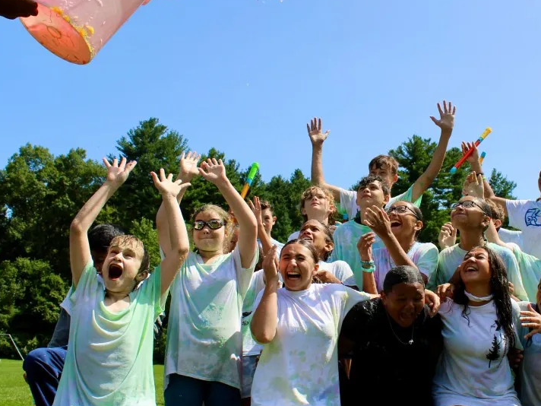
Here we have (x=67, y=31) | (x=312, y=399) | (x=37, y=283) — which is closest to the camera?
(x=67, y=31)

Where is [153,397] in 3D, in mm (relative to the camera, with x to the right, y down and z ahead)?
(-815, 1368, 4883)

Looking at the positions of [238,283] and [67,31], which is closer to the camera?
[67,31]

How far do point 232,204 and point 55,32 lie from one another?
6.04 ft

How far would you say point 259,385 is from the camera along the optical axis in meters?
5.32

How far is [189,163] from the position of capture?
559 cm

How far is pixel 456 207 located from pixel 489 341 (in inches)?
52.0

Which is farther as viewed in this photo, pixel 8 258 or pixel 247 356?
pixel 8 258

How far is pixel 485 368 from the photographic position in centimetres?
530

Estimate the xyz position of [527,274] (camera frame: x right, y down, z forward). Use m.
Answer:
(2.54, 0.71, 6.43)

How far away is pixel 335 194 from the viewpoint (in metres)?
8.24

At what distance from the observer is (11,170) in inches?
2399

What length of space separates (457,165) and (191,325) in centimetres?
398

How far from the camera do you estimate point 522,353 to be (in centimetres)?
541

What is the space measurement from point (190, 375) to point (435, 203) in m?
35.2

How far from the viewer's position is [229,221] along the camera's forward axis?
6.52 metres

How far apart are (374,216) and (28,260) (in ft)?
167

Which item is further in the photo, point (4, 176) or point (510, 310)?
point (4, 176)

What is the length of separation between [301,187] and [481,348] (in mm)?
61665

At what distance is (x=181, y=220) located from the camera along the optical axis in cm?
495

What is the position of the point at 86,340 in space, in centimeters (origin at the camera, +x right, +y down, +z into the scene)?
(-125, 95, 482)

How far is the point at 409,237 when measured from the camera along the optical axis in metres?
6.39

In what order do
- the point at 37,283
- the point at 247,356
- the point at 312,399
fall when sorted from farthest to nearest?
the point at 37,283, the point at 247,356, the point at 312,399
